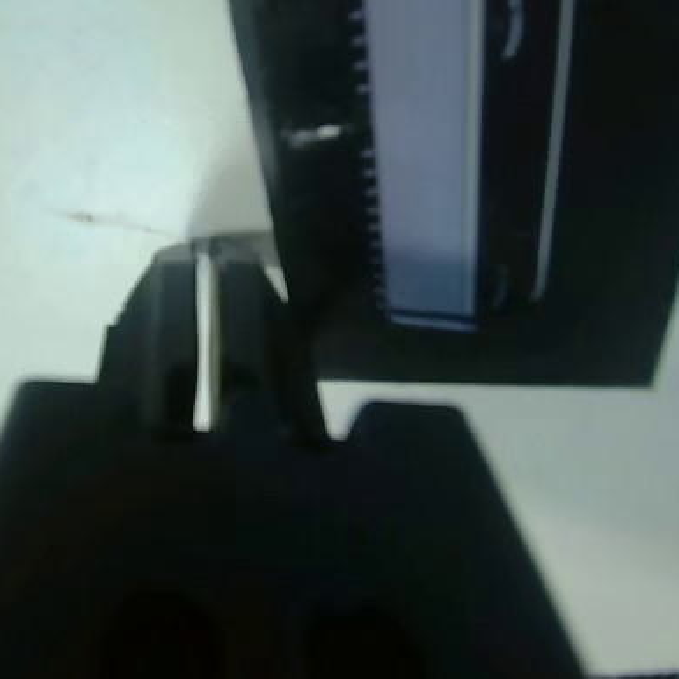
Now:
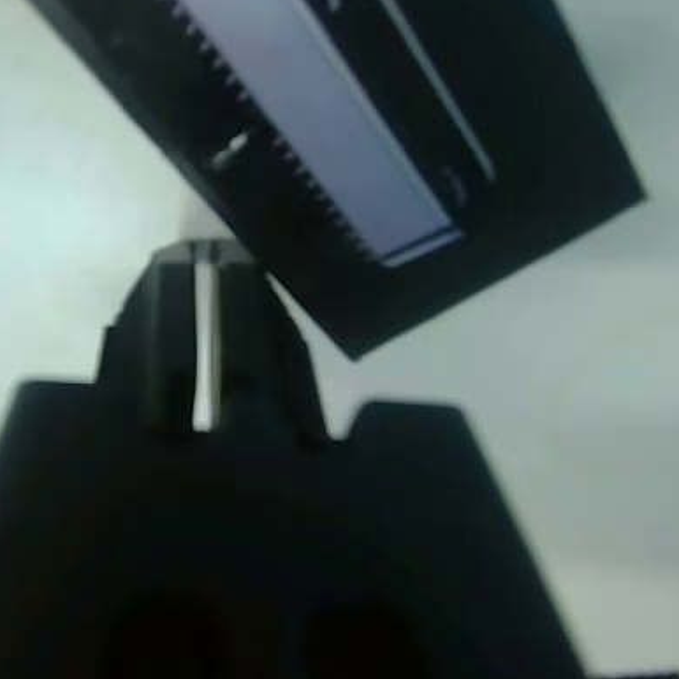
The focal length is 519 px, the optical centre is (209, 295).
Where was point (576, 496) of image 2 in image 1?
out of view
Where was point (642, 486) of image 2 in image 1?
out of view
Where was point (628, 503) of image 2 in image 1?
out of view
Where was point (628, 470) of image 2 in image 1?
out of view
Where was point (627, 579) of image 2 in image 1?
out of view
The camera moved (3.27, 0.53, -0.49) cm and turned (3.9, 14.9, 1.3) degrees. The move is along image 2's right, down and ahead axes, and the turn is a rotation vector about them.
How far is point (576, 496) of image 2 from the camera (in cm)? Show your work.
Match in image 1: out of view, so can't triangulate
Estimated depth ≈ 18.6 cm
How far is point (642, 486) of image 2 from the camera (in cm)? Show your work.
Match in image 1: out of view, so can't triangulate
Estimated depth ≈ 18.4 cm
